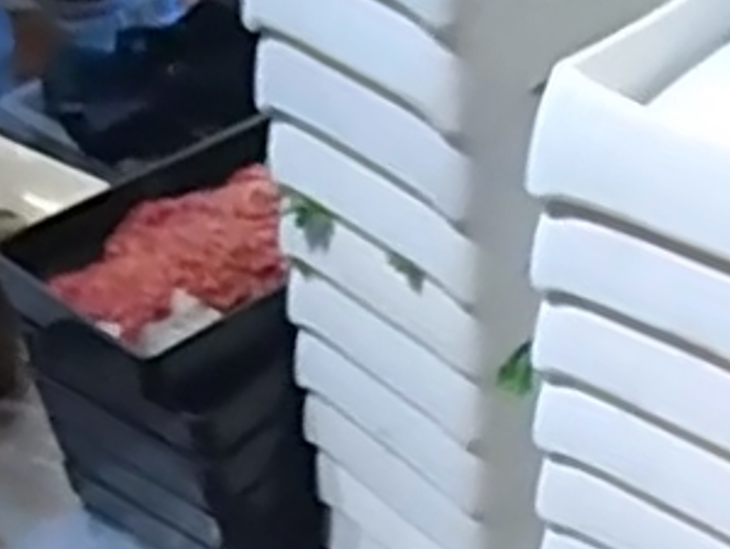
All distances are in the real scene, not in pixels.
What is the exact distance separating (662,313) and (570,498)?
11.0cm

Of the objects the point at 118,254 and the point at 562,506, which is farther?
the point at 118,254

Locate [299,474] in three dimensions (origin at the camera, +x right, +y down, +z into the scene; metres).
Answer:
(-0.032, 0.096, 0.703)

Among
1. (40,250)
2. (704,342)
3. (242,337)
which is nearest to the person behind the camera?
(704,342)

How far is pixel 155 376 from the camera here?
2.068 feet

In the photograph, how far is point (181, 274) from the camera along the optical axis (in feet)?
2.21

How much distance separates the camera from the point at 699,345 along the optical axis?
43.9 cm

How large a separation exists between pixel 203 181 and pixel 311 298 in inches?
5.65

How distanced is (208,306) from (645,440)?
0.25 metres

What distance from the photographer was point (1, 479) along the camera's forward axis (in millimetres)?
774

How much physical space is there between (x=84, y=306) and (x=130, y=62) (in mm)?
1339

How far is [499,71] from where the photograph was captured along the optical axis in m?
0.49

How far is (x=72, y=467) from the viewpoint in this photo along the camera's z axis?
758 mm

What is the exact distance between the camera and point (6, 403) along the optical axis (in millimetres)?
847

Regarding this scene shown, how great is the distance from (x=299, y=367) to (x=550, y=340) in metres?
0.21

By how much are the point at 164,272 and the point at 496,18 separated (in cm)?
24.9

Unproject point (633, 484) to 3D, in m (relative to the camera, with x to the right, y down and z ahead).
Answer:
(0.092, 0.072, 0.495)

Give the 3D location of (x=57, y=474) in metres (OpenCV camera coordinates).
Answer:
(-0.164, 0.107, 0.792)

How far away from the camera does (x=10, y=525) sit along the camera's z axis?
2.373 ft

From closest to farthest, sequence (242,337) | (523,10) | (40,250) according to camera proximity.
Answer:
(523,10) < (242,337) < (40,250)

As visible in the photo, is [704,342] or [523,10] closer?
[704,342]

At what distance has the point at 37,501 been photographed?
2.478 feet

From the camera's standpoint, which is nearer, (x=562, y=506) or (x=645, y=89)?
(x=645, y=89)
